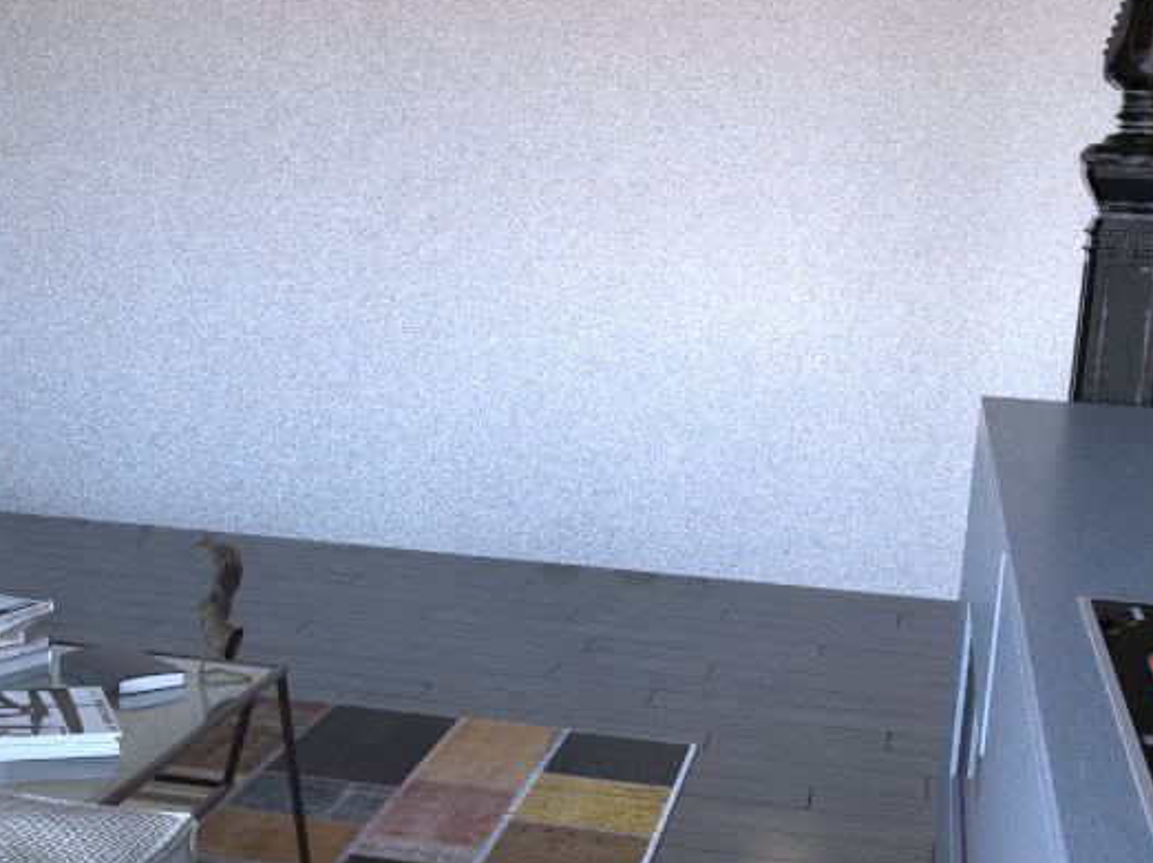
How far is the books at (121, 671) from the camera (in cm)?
306.5
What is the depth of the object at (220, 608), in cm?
307.0
